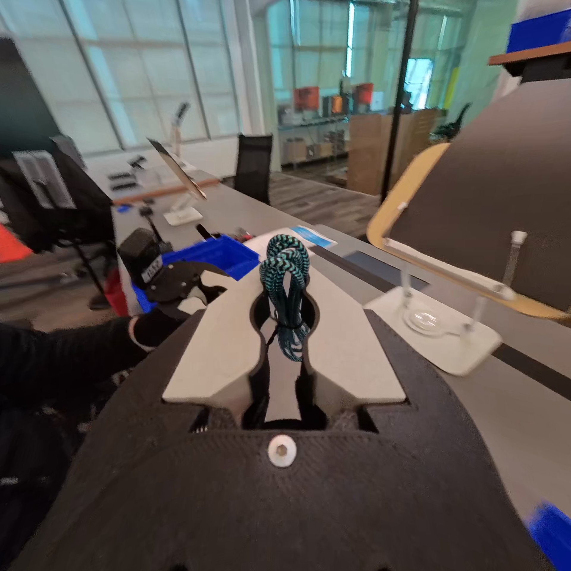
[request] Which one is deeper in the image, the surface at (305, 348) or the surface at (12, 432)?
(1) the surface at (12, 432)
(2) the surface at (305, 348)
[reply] 1
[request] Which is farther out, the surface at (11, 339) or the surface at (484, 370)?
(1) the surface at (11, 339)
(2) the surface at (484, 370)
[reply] 2
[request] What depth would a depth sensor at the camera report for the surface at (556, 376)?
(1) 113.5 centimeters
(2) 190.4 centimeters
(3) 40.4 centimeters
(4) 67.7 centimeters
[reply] 3
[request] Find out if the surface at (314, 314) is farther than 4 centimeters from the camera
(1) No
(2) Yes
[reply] 2
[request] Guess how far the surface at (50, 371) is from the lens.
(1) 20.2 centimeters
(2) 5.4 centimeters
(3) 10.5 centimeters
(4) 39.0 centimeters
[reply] 4
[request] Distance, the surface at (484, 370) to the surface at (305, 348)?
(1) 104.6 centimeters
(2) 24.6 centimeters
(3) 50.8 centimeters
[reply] 3
